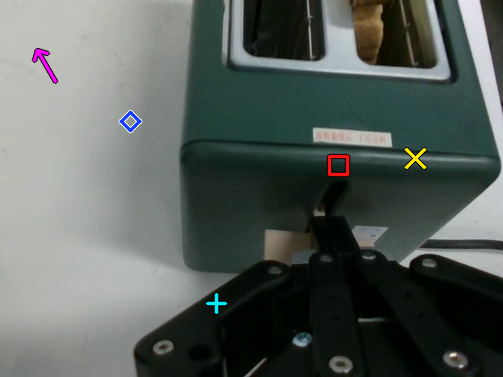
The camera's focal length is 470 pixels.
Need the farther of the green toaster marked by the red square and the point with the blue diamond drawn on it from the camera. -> the point with the blue diamond drawn on it
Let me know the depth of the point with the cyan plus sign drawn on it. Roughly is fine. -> approx. 129 millimetres
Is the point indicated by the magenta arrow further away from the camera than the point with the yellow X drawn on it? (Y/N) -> Y
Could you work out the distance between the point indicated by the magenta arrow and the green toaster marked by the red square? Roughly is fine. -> approx. 321 millimetres
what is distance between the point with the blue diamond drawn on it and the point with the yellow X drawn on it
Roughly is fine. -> approx. 254 millimetres
